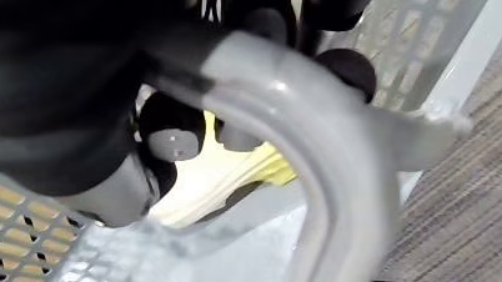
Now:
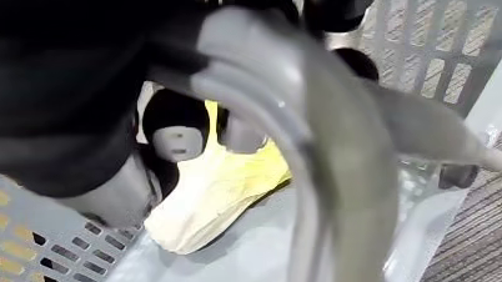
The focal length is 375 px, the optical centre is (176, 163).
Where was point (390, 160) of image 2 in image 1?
on the gripper
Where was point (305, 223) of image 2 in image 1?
on the gripper
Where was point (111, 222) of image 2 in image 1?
on the gripper
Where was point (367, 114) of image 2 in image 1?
on the gripper
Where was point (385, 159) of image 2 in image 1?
on the gripper
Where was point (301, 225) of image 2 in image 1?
on the gripper
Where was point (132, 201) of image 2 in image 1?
on the gripper
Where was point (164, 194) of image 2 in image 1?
on the gripper
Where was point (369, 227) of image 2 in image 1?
on the gripper
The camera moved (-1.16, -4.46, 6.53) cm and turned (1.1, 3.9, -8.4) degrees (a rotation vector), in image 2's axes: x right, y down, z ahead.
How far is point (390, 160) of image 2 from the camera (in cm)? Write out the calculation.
Match in image 1: it moves with the camera, so can't triangulate
Depth ≈ 6.9 cm
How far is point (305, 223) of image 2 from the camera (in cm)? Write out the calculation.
Match in image 1: it moves with the camera, so can't triangulate
Depth ≈ 7.1 cm
